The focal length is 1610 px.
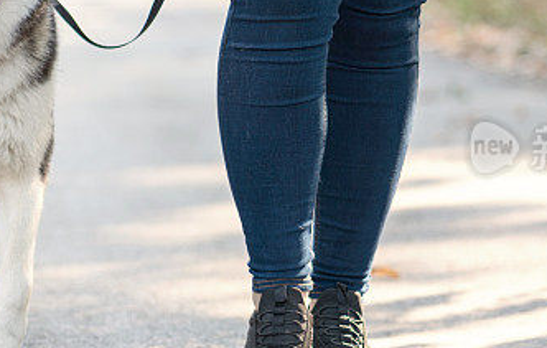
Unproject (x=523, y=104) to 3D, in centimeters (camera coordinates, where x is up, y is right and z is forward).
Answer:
(38, 135, 884)

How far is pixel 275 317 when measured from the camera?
3479 millimetres

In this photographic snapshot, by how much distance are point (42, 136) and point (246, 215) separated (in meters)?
0.68

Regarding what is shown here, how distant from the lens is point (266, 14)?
10.9 ft

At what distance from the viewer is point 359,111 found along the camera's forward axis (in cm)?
362

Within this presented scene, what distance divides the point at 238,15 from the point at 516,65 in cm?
743

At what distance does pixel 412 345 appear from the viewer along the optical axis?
424 centimetres

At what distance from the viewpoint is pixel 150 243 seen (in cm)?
554

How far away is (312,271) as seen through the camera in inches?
147

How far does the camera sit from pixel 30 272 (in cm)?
388

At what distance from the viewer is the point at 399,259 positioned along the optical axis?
17.4 ft

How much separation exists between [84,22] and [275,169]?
9363 mm

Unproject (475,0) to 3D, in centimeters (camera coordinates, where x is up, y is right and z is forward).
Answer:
(152, 177, 1428)

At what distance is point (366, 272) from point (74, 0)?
1089 cm

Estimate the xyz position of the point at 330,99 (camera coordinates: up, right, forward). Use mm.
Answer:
(167, 127, 3635)

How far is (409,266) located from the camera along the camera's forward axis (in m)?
5.22

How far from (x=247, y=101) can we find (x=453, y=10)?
10.5 meters
